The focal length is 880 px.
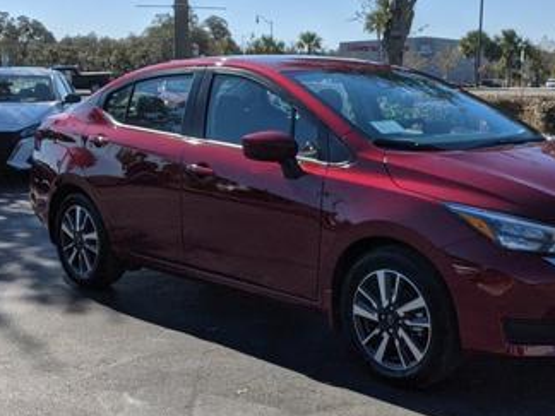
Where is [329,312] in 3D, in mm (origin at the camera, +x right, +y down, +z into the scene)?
(275, 548, 4602)

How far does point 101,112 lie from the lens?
639 cm

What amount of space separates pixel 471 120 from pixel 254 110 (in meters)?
1.31

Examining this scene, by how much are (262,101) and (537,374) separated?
216 cm

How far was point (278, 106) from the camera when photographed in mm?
5009

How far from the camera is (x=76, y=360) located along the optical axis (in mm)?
5013

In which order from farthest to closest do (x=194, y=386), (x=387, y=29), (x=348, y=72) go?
(x=387, y=29), (x=348, y=72), (x=194, y=386)

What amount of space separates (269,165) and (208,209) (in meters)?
0.58

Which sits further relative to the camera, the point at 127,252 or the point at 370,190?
the point at 127,252

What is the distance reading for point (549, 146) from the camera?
4.94 metres

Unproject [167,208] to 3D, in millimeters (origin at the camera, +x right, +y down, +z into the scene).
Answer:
(-683, 0, 5540)

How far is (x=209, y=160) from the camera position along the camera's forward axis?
17.1 ft

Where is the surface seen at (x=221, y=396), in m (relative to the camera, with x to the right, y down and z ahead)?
(-0.28, 0.94, 4.43)

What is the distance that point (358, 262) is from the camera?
4.40 m

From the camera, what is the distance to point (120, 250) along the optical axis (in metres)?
6.03

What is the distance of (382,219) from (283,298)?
0.93 m

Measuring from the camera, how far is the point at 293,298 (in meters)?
4.81

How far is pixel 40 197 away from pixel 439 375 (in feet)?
12.3

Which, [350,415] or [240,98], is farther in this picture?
[240,98]

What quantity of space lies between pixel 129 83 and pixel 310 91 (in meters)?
1.79

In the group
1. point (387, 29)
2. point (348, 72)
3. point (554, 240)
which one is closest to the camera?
point (554, 240)

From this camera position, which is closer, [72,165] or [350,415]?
[350,415]

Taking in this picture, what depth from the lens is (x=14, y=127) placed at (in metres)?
11.3
